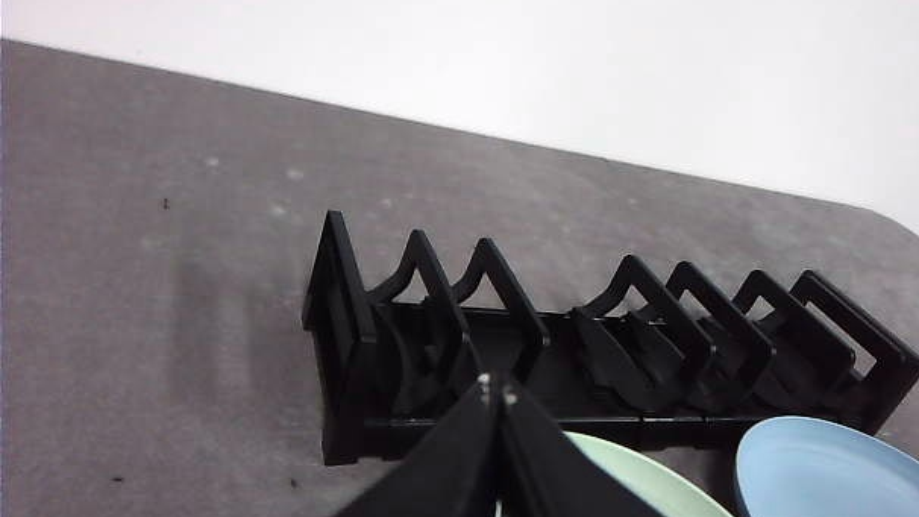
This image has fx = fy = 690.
<question>What advance is still needed to bring the fingertips level with the blue plate at 810,472?</question>
<answer>27.1cm</answer>
<question>Left or right: where is the blue plate at 810,472 relative to the jaws?</question>
<answer>right</answer>
<question>In the wrist cam, what up/down offset separates the end effector's pointing axis from the blue plate at 810,472?</question>
<answer>21.8cm down</answer>
